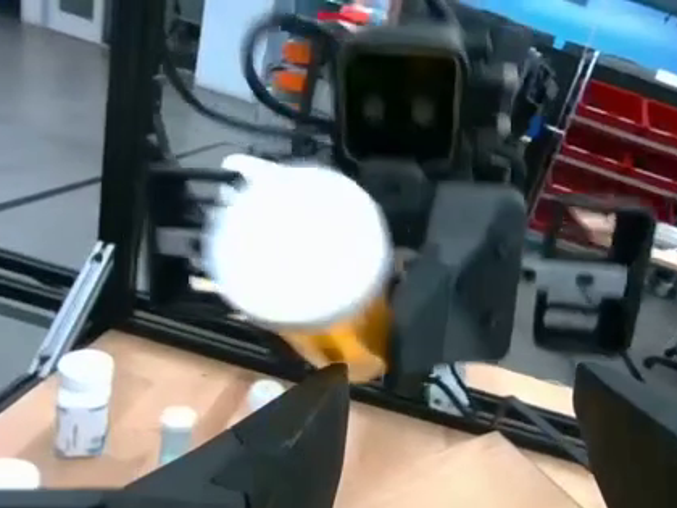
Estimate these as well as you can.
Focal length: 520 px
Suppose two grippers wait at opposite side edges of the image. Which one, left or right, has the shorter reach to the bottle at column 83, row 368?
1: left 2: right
1
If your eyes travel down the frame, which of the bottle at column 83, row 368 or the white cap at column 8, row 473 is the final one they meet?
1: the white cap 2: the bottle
1
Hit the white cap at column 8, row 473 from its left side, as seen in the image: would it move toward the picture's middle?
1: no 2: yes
2
